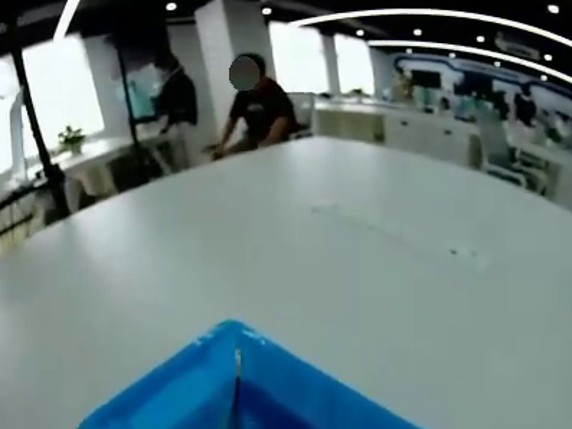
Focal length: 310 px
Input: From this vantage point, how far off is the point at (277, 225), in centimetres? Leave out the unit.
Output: 44.6
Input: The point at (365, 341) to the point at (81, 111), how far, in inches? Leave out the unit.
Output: 164.7
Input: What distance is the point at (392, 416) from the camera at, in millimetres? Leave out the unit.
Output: 117
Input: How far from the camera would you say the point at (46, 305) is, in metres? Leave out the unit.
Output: 0.282
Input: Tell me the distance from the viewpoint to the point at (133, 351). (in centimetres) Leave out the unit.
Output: 22.2
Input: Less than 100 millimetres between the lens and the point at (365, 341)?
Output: no
